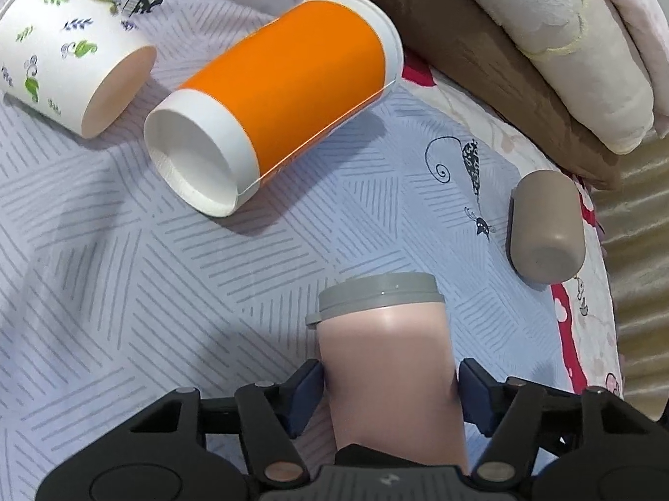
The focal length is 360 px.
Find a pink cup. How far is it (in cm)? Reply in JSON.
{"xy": [390, 366], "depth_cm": 13.2}
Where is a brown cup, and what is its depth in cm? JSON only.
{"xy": [545, 231], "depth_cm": 30.5}
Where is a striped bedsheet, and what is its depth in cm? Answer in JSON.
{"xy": [140, 274], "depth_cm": 12.9}
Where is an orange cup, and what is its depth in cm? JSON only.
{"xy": [281, 95], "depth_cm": 13.2}
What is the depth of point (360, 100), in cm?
17.9
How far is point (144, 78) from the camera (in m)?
0.124
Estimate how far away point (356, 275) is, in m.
0.211
